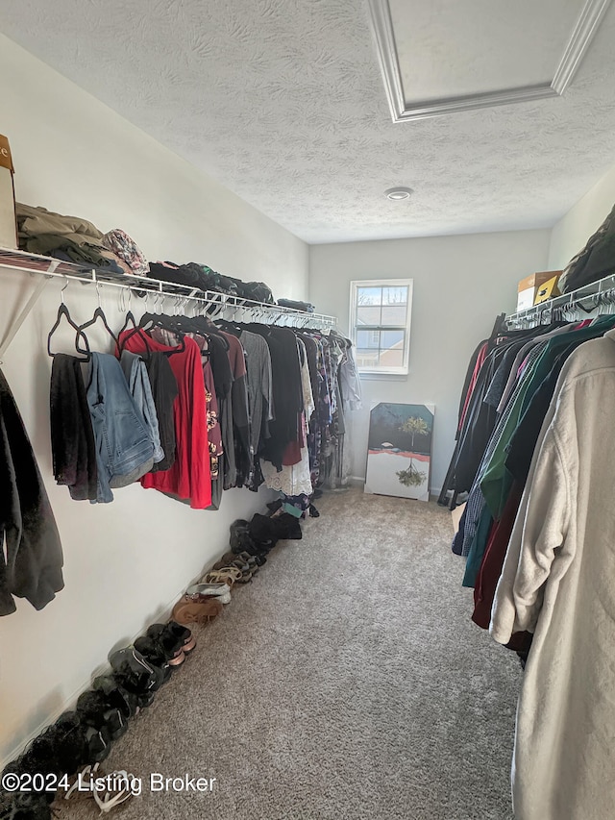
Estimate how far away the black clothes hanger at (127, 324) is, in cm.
168.4
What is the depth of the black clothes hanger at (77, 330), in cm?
138.9
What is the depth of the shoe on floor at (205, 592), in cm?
222.7
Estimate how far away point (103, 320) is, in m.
1.48
